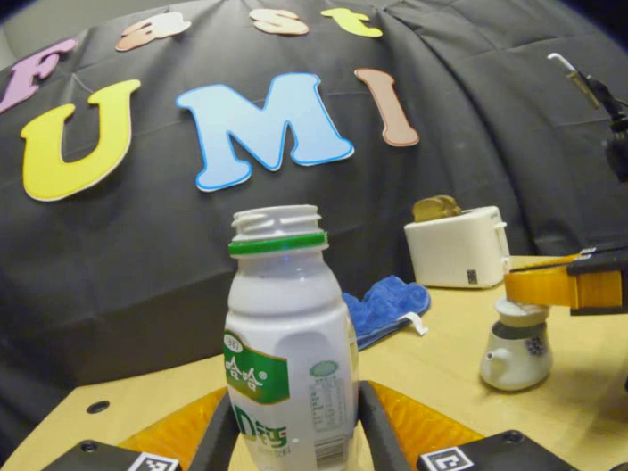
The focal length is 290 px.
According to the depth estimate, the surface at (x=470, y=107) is 30.1 in from the camera.
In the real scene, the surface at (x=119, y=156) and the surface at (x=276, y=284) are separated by 25.6 in, point to point.
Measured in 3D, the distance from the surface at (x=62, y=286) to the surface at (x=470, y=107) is 51.0 in.
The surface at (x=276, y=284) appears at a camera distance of 3.7 in.
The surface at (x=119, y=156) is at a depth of 20.6 in.
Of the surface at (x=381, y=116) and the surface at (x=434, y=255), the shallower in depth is the surface at (x=434, y=255).
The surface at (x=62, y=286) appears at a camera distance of 17.7 in.
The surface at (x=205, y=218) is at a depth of 22.6 in.
